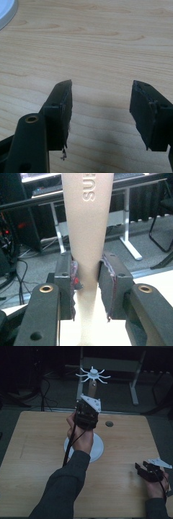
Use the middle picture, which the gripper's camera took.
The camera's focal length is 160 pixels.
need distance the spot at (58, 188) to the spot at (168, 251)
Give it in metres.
1.27 meters.
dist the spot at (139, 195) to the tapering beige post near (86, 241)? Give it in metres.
2.34 meters.
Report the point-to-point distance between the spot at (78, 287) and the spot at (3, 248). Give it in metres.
1.59 meters.
